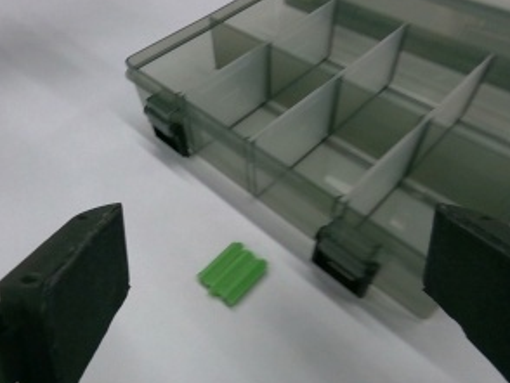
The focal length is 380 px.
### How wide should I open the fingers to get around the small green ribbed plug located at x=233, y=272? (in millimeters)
26 millimeters

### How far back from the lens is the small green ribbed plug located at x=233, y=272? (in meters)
0.168 meters

